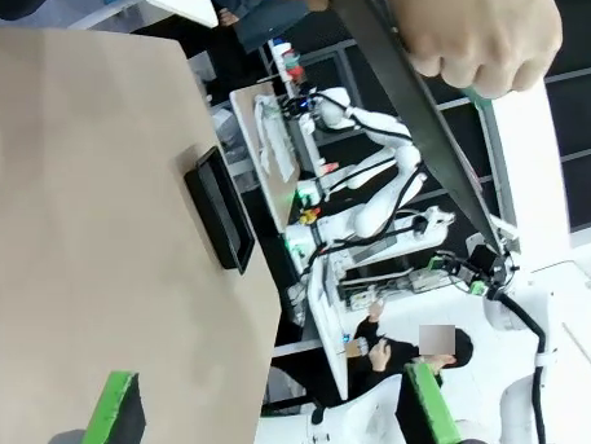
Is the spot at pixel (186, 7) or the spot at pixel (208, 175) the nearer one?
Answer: The spot at pixel (208, 175).
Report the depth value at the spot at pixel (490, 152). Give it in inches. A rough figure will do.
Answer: 160 inches.
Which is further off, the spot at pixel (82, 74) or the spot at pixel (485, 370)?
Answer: The spot at pixel (485, 370).
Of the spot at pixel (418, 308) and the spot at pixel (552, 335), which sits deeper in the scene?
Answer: The spot at pixel (418, 308).
